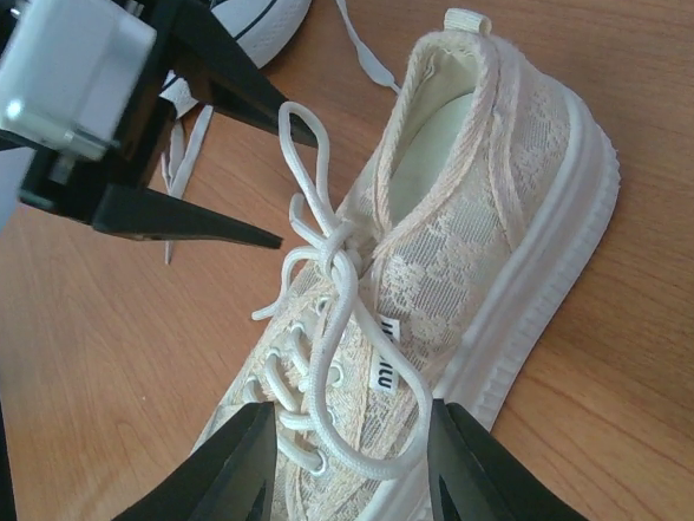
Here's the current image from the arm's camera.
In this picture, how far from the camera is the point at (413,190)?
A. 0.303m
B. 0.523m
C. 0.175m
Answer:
C. 0.175m
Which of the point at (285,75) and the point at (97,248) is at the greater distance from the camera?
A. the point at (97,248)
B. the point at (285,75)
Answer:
A. the point at (97,248)
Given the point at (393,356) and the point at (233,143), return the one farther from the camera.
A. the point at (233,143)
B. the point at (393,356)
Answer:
A. the point at (233,143)
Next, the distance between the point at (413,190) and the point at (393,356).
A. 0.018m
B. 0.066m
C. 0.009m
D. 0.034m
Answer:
B. 0.066m
